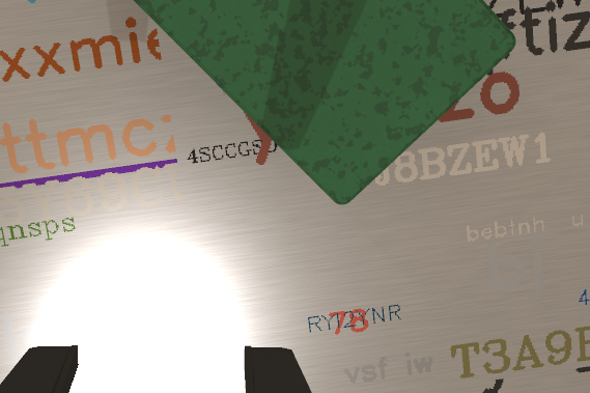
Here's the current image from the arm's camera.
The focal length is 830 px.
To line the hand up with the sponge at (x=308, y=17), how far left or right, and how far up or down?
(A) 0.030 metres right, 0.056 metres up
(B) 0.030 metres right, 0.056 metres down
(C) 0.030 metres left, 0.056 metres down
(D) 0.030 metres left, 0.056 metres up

(A)

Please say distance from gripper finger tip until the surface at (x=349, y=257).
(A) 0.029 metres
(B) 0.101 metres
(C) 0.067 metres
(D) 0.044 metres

(B)

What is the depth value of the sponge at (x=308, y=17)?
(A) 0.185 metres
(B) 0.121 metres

(A)

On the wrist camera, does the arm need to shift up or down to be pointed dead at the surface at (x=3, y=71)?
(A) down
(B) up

(B)

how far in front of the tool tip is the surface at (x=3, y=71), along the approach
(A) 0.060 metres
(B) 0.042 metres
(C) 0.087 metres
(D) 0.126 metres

(C)

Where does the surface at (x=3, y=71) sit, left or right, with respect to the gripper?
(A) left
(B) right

(A)

